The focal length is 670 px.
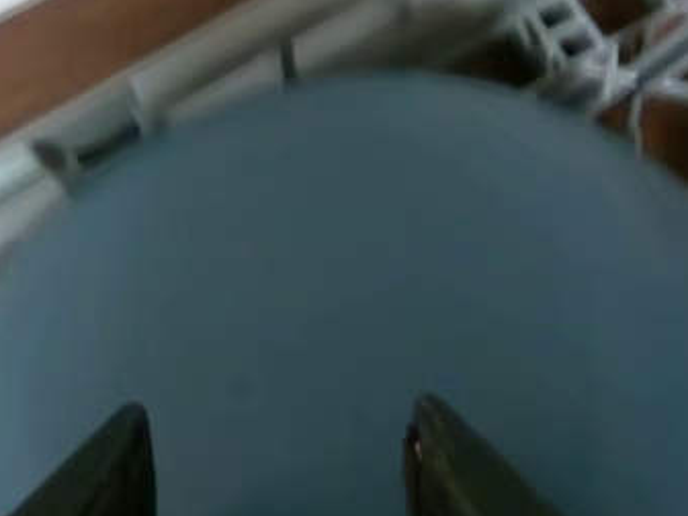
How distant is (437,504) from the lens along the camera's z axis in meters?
0.080

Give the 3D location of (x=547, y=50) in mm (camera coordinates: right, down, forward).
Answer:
(74, -76, 248)

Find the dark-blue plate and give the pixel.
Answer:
(398,259)

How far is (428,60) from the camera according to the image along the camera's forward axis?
240 mm

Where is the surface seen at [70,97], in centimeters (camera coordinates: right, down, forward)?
(-11.2, -6.6, 25.7)

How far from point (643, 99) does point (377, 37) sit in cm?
11.3

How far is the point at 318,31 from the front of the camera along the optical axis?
0.581ft

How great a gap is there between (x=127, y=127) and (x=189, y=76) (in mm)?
25

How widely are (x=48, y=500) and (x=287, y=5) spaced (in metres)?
0.132

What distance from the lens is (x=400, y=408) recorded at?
113mm

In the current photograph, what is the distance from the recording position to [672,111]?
0.258 metres

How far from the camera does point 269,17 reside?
161 millimetres

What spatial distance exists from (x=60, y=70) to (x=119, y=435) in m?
0.223

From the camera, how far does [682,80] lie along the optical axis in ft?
0.848

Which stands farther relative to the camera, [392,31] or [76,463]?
[392,31]

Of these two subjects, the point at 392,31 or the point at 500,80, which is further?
the point at 500,80

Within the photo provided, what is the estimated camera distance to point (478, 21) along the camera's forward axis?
23.1 centimetres
